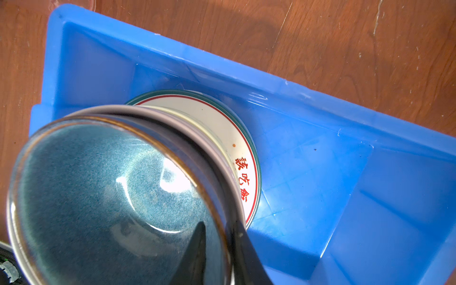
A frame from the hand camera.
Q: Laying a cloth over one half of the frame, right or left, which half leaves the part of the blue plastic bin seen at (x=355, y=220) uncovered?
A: left
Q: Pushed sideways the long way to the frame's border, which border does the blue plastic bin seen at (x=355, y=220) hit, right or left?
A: left
